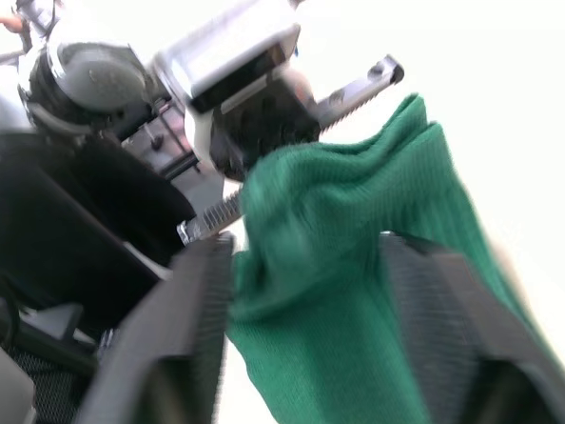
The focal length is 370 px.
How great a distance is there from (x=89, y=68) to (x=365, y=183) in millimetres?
180

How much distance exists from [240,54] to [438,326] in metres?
0.088

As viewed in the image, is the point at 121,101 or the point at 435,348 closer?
the point at 435,348

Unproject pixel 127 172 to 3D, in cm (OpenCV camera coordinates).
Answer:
(-35.0, -8.8, 83.1)

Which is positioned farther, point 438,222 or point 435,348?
point 438,222

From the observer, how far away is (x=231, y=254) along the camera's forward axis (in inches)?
3.34

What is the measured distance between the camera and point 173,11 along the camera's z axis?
103 mm

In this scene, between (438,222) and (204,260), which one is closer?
(204,260)

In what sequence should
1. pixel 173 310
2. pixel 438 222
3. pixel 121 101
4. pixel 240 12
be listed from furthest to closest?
pixel 121 101 → pixel 438 222 → pixel 240 12 → pixel 173 310

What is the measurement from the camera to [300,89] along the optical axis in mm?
136

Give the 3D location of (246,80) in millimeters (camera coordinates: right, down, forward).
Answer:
(-12, -44, 122)

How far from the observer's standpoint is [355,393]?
13.1 centimetres

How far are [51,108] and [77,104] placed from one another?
21 millimetres

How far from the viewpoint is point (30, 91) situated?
237 millimetres

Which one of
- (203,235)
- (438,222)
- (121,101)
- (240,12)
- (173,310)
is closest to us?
(173,310)

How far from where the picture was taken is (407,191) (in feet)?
0.400

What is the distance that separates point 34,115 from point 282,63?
208 millimetres

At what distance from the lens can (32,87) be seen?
23.5cm

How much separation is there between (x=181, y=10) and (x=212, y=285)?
7.9 cm

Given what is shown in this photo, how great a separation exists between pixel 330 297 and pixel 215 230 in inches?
2.43

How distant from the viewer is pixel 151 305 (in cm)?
6.7

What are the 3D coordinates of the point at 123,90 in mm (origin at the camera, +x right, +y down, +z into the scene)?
(-101, -76, 230)

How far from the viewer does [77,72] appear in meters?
0.209
